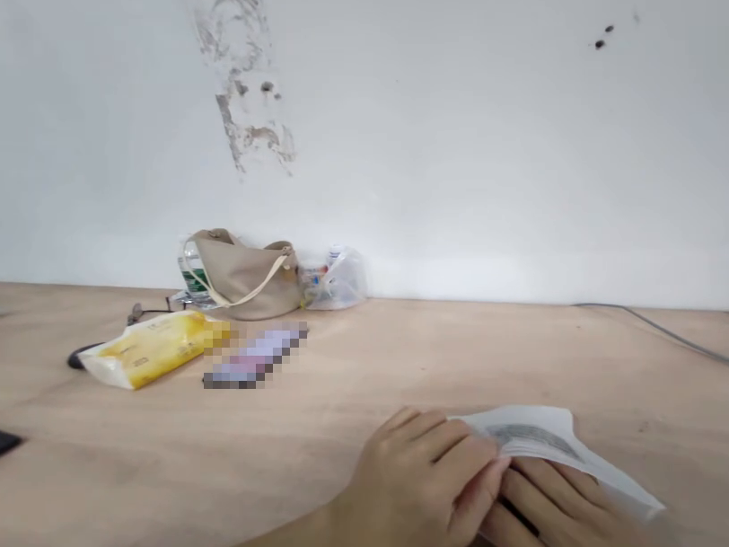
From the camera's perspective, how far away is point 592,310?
0.511 m

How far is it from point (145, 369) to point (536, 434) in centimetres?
49.3

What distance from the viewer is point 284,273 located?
1.968ft

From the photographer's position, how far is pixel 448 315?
1.872 feet

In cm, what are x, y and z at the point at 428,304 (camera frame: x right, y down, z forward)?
(15.2, 9.5, 64.8)

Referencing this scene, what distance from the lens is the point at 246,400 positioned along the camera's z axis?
40.2cm

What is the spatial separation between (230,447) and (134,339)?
0.267 metres

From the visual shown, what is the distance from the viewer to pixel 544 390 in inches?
13.15

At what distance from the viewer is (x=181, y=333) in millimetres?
515

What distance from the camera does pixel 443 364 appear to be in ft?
1.347

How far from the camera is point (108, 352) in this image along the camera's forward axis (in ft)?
1.518

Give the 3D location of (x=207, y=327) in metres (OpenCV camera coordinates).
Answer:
(-0.257, 0.119, 0.542)

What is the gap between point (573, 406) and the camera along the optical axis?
30.6 cm

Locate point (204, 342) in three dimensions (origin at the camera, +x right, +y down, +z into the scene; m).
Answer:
(-0.252, 0.146, 0.524)

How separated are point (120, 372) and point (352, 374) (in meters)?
0.303
